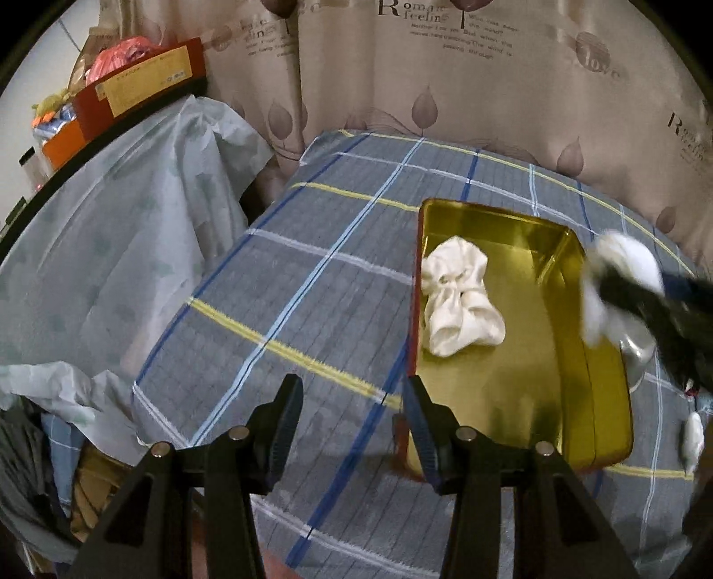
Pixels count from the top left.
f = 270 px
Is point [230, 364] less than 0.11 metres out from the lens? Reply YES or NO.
NO

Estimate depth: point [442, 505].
0.137 metres

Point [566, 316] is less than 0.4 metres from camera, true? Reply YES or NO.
YES

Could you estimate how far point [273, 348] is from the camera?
0.213 metres

